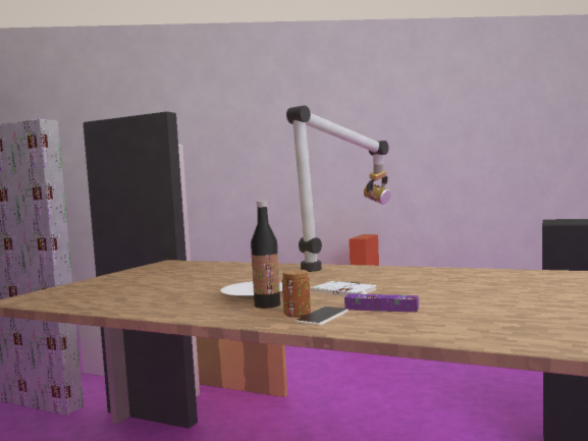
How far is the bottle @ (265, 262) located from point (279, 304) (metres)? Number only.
0.13

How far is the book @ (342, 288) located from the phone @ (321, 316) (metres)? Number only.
0.31

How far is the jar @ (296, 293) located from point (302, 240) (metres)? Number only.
0.71

